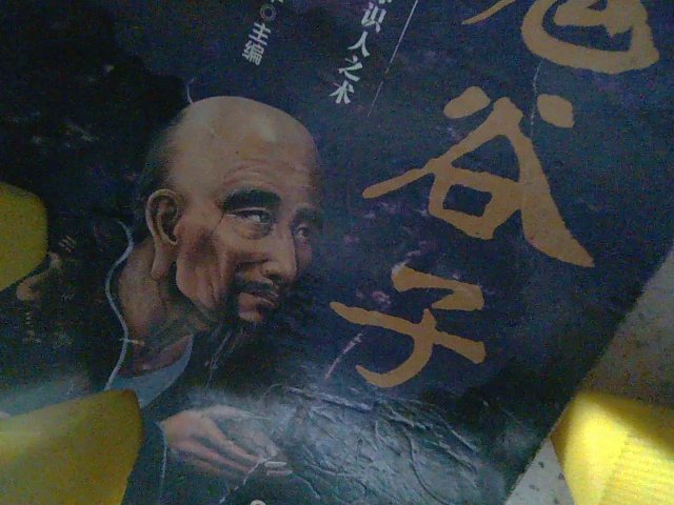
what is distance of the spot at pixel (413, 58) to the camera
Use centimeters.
approximately 9 cm
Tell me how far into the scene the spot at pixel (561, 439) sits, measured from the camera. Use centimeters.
approximately 9 cm
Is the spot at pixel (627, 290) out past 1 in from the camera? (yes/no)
yes
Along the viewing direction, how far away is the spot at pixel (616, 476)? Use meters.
approximately 0.07 m
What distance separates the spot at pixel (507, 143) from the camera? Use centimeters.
approximately 8 cm
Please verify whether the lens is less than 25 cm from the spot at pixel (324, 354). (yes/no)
yes
